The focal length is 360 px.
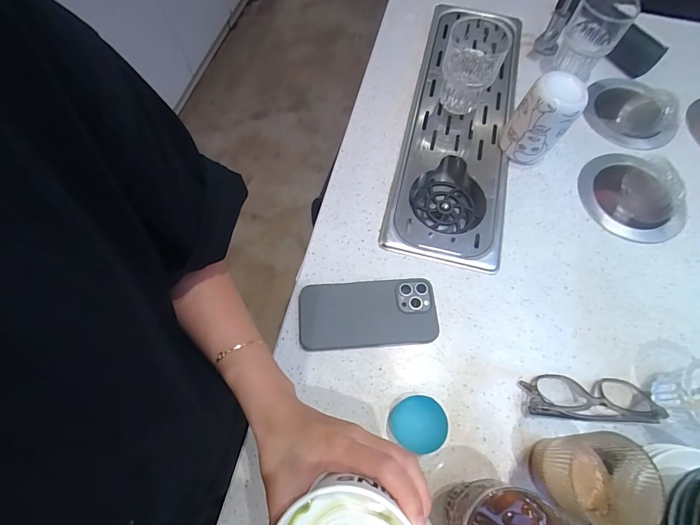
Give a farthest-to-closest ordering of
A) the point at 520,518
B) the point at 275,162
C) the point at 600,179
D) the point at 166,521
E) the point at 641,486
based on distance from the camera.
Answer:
the point at 275,162, the point at 600,179, the point at 641,486, the point at 520,518, the point at 166,521

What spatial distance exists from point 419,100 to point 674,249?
0.418 meters

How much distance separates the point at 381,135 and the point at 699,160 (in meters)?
0.480

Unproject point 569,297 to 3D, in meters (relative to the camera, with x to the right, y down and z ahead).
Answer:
(0.280, 0.045, 0.455)

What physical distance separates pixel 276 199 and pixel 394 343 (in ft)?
3.718

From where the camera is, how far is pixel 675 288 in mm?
459

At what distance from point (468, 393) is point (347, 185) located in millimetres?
311

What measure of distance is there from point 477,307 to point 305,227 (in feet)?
3.308

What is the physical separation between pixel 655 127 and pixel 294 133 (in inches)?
50.18

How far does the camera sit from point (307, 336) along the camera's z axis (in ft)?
1.393

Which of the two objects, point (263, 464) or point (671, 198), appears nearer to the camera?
point (263, 464)

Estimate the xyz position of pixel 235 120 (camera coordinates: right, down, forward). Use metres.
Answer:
(-0.486, -0.605, 1.556)

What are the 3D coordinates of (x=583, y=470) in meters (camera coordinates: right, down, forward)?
(0.228, 0.203, 0.346)

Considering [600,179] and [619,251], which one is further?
[600,179]

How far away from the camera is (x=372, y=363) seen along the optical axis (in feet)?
1.380

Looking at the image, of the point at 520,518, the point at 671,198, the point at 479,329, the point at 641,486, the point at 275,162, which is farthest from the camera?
the point at 275,162

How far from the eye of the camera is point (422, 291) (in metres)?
0.443

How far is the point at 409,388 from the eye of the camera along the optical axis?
0.411 m

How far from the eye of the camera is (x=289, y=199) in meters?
1.430

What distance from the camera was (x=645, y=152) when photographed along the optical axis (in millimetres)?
548

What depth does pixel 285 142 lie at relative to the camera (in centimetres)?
154.9

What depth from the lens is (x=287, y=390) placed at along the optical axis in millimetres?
297

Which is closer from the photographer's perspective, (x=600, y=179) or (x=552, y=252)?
(x=552, y=252)
